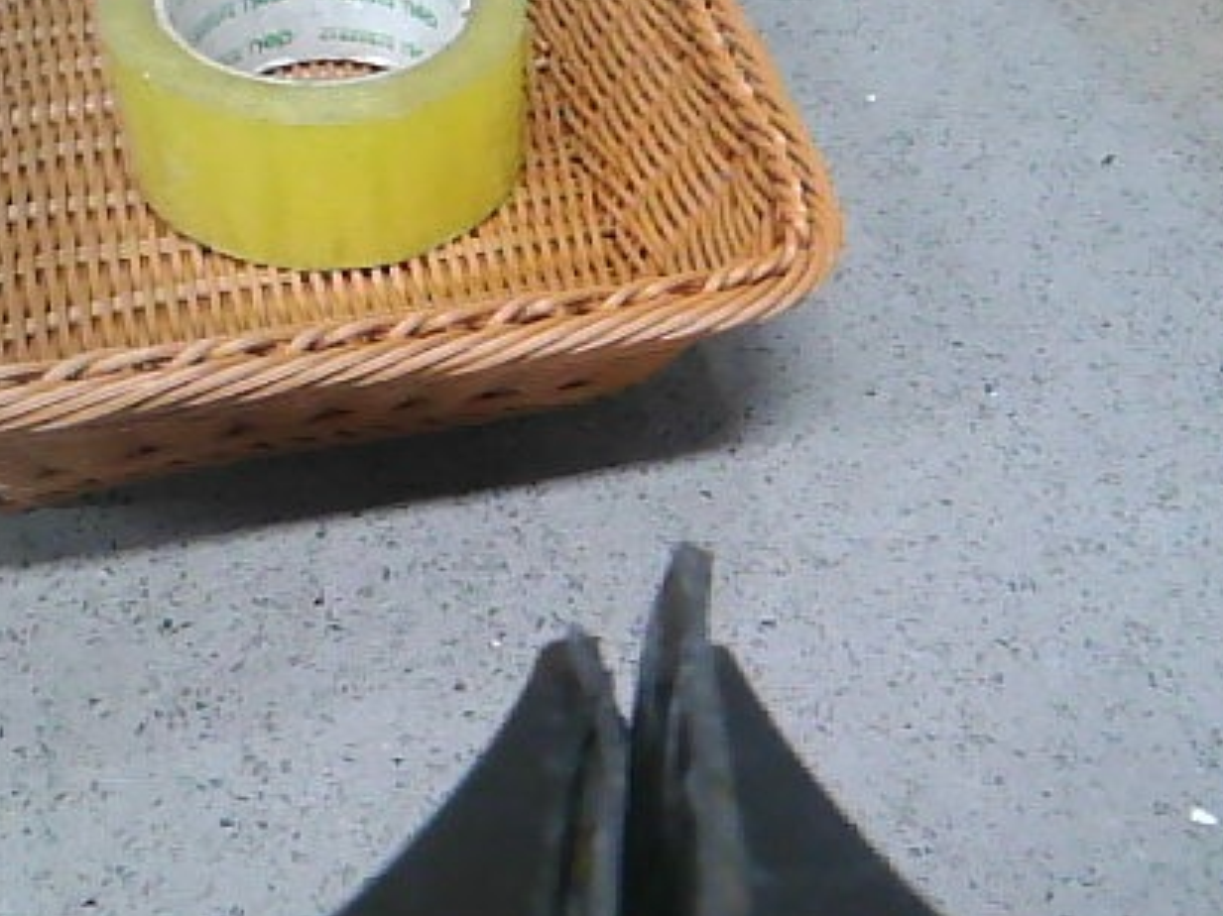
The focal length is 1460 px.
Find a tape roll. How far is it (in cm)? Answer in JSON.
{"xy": [355, 171], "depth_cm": 36.5}
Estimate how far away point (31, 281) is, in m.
0.383
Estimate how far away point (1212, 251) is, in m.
0.441
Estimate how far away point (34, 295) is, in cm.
38.0
